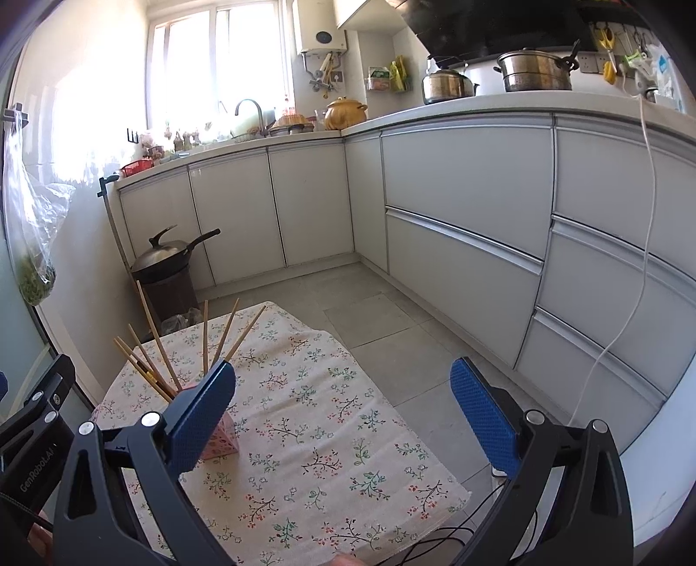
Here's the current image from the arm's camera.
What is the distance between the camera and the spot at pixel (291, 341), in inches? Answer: 22.9 inches
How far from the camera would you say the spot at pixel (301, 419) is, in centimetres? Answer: 39.8 centimetres
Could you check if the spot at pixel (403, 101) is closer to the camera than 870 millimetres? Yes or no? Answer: No
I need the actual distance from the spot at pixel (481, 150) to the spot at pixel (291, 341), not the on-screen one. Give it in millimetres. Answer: 658 millimetres
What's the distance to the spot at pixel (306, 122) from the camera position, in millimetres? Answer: 1313 millimetres
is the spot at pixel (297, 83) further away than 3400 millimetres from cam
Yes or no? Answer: No
